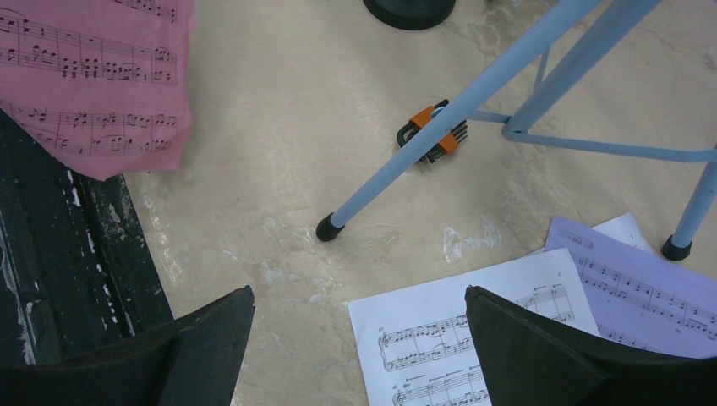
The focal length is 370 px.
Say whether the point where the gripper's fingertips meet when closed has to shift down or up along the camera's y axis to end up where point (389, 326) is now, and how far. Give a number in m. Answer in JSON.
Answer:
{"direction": "down", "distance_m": 0.065}

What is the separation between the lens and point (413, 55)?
39.5cm

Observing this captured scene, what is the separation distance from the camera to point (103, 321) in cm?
29.7

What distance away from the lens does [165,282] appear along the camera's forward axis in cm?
31.2

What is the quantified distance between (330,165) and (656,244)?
327 mm

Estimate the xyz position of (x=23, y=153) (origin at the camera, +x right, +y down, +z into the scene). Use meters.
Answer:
(-0.310, -0.049, 0.329)

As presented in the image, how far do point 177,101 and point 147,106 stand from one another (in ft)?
0.082

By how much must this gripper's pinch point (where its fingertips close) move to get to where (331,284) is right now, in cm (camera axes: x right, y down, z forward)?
(-2.7, 3.1, 17.5)

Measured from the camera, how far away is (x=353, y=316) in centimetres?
31.4

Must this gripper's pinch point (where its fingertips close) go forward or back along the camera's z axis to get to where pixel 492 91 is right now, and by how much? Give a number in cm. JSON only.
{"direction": "forward", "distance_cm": 5.2}

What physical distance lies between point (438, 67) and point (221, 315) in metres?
0.357

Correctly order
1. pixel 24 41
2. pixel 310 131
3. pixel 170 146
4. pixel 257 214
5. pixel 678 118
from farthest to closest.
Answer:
pixel 678 118, pixel 310 131, pixel 257 214, pixel 170 146, pixel 24 41

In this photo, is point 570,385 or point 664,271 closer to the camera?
point 570,385

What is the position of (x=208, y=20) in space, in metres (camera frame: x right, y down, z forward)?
(-0.167, -0.200, 0.389)

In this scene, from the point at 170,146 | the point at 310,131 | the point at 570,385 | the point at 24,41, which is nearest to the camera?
the point at 570,385

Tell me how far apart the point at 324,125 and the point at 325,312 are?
0.584 ft

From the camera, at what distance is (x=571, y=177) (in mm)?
368

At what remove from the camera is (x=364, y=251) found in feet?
1.087

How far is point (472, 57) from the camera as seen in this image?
40.0 cm

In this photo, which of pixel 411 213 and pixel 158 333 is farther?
pixel 411 213

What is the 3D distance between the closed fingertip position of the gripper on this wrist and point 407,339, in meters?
0.184

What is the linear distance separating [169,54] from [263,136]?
0.108 metres

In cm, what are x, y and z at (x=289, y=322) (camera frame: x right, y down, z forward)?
(-6.4, 9.7, 31.0)

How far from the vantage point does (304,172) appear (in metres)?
0.348

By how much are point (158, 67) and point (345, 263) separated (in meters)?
0.211

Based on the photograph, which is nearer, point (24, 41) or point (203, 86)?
point (24, 41)

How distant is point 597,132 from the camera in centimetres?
38.5
